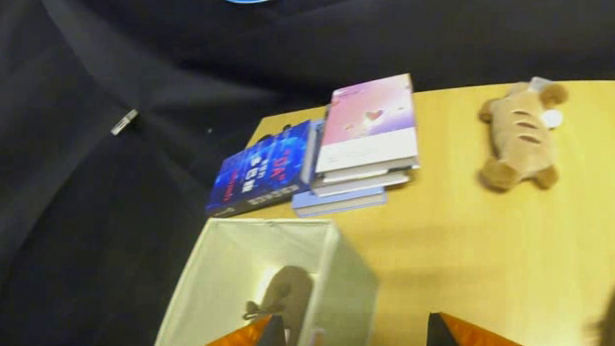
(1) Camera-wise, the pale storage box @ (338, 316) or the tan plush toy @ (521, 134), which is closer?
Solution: The pale storage box, by the look of it.
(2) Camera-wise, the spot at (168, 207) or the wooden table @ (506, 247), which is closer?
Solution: The wooden table @ (506, 247), by the look of it.
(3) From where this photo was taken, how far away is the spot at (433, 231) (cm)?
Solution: 44.2 cm or so.
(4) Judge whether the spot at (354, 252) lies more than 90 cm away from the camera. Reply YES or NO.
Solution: NO
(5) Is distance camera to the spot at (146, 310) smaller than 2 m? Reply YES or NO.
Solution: YES
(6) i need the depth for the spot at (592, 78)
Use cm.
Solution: I'd say 52.7 cm.
